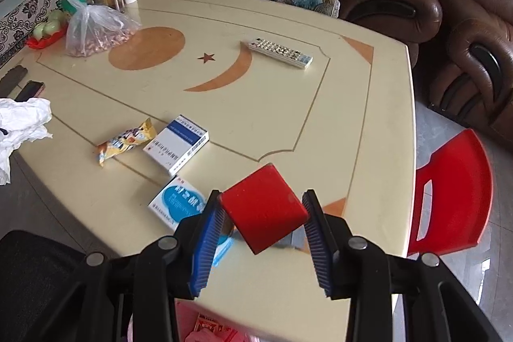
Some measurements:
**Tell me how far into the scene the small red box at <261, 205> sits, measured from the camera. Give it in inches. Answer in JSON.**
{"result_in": 3.9}

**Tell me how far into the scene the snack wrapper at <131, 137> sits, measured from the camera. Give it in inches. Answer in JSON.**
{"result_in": 13.5}

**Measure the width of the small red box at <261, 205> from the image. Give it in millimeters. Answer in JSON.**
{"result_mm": 28}

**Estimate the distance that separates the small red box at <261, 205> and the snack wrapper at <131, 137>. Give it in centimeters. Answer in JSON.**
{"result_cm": 31.6}

